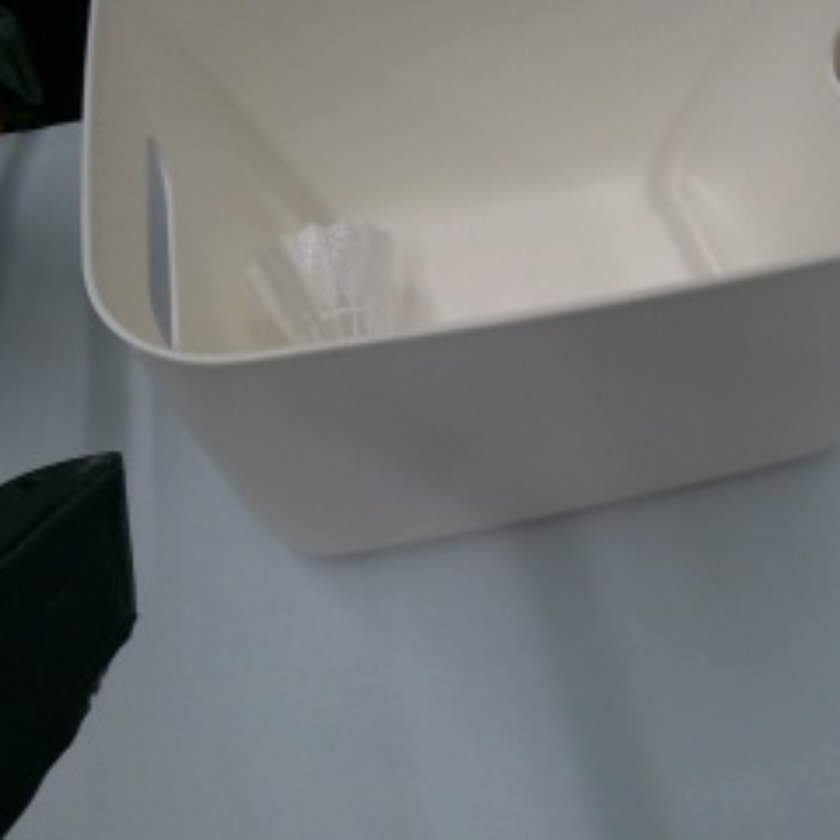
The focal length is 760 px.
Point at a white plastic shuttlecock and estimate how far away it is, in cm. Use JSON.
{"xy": [330, 288], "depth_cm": 32.0}
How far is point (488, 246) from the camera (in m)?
0.361
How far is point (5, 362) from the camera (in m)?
0.345
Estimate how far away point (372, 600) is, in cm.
28.5
